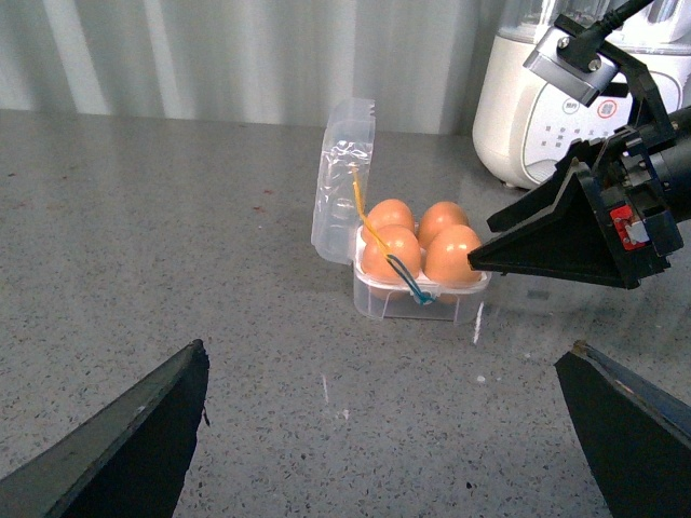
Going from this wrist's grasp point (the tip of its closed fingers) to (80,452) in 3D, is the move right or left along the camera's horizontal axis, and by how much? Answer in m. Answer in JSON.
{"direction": "left", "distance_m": 0.049}

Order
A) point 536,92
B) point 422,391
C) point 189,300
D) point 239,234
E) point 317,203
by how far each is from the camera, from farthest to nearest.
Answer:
point 536,92 → point 239,234 → point 189,300 → point 317,203 → point 422,391

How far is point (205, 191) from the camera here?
49.6cm

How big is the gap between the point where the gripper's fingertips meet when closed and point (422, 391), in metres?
0.172

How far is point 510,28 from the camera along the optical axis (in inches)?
20.01

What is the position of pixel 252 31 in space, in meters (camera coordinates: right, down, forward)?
(-0.146, -0.368, 0.674)

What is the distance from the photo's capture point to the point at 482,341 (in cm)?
30.1

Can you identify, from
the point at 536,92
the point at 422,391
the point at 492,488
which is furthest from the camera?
the point at 536,92

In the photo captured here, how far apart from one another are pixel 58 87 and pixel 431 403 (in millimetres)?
812

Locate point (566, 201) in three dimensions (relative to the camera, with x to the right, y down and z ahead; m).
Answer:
(0.111, -0.032, 0.214)

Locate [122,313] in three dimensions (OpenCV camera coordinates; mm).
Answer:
(-160, 35, 310)

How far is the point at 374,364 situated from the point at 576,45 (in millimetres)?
207

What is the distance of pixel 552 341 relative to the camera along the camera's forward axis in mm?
305

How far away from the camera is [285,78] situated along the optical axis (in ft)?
2.323

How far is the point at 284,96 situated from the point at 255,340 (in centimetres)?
54.8

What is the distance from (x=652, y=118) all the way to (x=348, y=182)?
157 mm

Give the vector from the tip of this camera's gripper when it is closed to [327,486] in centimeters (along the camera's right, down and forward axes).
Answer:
(-1.7, 8.6, 10.7)

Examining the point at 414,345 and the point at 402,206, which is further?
the point at 402,206

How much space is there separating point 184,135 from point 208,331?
1.583 feet

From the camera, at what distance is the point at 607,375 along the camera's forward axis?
86mm

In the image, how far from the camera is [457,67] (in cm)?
68.9

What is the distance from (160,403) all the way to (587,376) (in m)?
0.086

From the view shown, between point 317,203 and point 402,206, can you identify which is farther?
point 402,206

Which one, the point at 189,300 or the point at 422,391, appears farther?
the point at 189,300

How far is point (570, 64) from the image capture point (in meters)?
0.213

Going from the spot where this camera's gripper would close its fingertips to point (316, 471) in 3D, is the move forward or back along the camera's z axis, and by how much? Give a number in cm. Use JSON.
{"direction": "forward", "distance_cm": 11.4}

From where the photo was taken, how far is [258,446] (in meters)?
0.225
